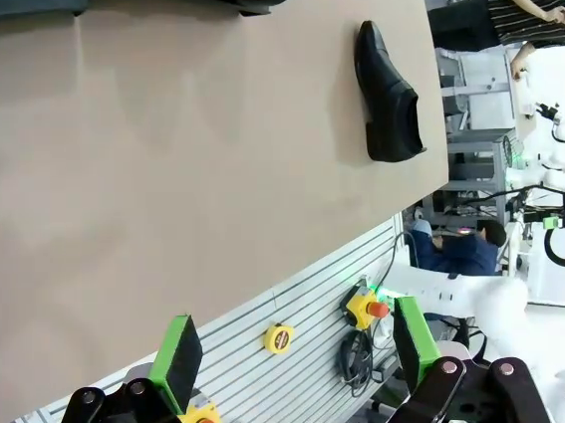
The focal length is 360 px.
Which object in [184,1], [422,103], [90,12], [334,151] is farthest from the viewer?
[422,103]

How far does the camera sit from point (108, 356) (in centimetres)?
34.8

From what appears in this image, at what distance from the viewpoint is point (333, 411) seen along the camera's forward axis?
0.885m

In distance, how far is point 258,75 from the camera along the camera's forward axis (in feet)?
1.549

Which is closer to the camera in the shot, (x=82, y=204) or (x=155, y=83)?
(x=82, y=204)

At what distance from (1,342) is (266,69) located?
47.0cm

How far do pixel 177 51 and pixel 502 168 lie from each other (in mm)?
2321

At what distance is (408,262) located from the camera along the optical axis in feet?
3.514

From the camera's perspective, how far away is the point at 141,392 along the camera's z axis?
9.8 centimetres

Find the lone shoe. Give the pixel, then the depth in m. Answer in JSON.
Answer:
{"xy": [390, 93], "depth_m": 0.593}

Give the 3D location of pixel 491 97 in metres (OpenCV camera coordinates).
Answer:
(2.165, -1.197, 3.202)

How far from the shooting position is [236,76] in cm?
44.8

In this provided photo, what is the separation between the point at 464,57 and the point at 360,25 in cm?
341.4

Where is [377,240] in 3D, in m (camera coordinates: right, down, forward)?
(0.256, 0.078, 0.956)

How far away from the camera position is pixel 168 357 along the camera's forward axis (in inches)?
4.55

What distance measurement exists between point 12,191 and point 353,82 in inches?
22.04

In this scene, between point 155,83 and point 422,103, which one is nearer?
point 155,83

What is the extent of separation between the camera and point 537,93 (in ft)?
8.850
